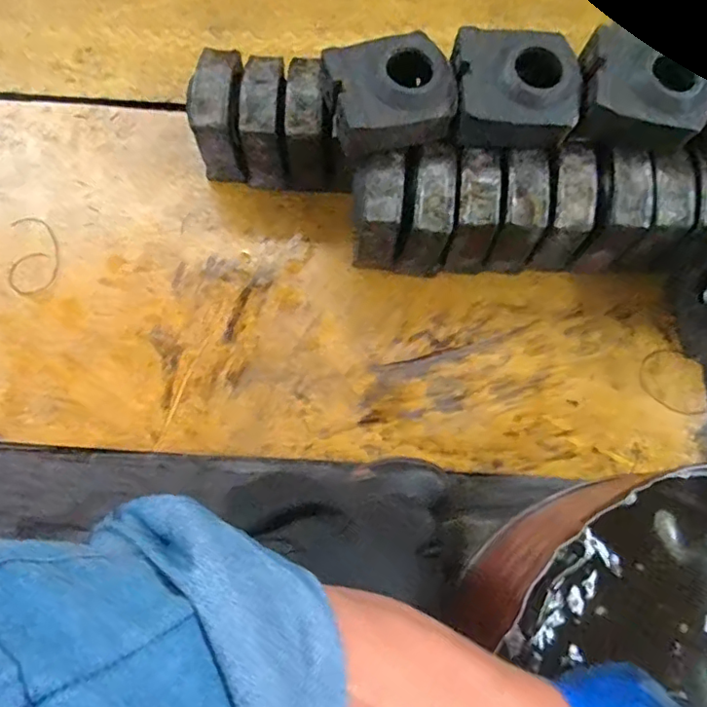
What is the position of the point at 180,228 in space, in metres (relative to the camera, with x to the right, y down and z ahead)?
(-0.322, -0.233, 1.039)

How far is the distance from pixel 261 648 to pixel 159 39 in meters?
1.327

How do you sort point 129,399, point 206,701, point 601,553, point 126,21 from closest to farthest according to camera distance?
point 206,701
point 601,553
point 129,399
point 126,21

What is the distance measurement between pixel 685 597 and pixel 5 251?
115.4cm

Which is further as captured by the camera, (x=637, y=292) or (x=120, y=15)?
(x=120, y=15)

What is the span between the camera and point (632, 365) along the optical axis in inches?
38.03

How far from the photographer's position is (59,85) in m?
1.135

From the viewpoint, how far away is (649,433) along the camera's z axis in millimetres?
918

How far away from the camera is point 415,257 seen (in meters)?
0.953

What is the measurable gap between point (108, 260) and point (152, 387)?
26.9 cm

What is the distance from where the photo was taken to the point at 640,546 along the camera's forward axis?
55.6cm

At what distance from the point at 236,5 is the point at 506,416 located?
1048mm

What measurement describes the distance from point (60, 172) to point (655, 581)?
117.2cm

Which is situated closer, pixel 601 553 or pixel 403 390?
pixel 601 553

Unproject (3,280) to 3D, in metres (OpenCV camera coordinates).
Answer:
(-0.629, -0.130, 1.002)

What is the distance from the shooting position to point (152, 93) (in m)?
1.150

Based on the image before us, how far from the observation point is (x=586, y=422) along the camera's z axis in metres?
0.929

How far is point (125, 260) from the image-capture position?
1.026 metres

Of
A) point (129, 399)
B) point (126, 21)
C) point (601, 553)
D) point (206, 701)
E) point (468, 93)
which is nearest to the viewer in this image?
point (206, 701)

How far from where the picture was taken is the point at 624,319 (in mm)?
990

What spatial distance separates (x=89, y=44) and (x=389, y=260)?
809 millimetres

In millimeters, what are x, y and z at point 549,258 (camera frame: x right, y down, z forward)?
(342, -166, 973)

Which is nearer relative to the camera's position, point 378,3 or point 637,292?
point 637,292
